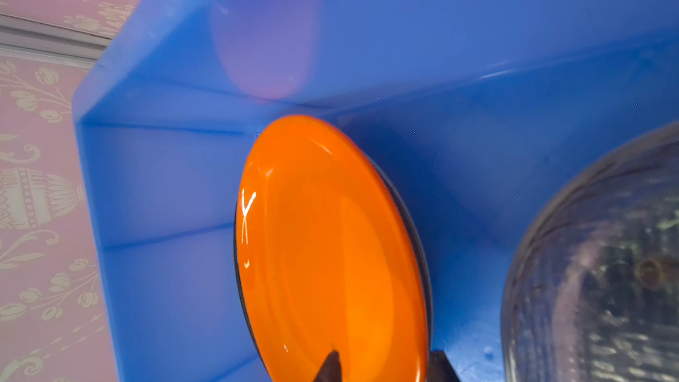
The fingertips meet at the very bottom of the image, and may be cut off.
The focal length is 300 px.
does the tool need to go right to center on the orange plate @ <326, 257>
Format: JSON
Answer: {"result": false}
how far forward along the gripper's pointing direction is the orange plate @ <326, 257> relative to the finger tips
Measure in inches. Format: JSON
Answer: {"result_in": 2.7}
